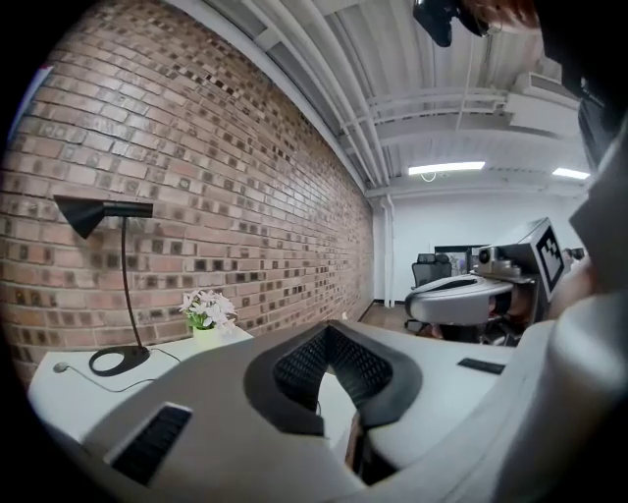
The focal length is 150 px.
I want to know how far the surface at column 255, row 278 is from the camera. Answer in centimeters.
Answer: The camera is 70.4 centimeters from the surface at column 255, row 278.
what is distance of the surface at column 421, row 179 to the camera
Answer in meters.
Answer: Roughly 2.569 meters.
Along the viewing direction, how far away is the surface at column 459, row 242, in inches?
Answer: I'd say 102.0 inches.
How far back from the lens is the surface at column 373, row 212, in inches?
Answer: 137.9 inches, roughly.
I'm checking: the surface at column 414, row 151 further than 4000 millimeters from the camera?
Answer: No
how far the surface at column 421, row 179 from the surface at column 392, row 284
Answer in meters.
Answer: Roughly 2.262 meters.
